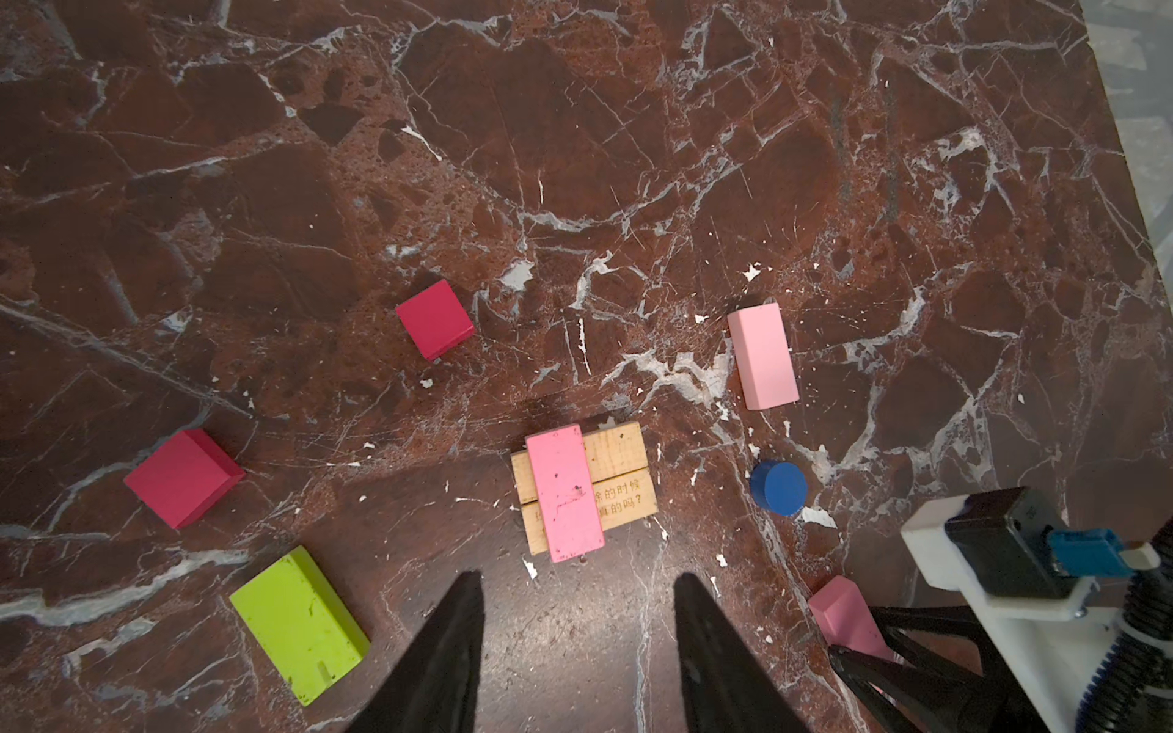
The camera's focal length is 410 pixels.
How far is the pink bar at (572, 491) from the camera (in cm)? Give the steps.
Real size ~ 2.8 cm
Edges: (538, 499), (592, 487)
Size in the image = sqrt((592 - 538)**2 + (499 - 487)**2) = 55 px
Depth = focal length * real size / size in the image = 410 * 2.8 / 55 = 20.9 cm
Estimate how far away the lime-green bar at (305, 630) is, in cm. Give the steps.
Real size ~ 6.0 cm
Edges: (264, 570), (339, 678)
Size in the image = sqrt((339 - 264)**2 + (678 - 570)**2) = 131 px
Depth = focal length * real size / size in the image = 410 * 6.0 / 131 = 18.8 cm
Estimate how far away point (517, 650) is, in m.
0.227
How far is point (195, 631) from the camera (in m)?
0.197
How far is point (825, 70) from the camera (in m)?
0.310
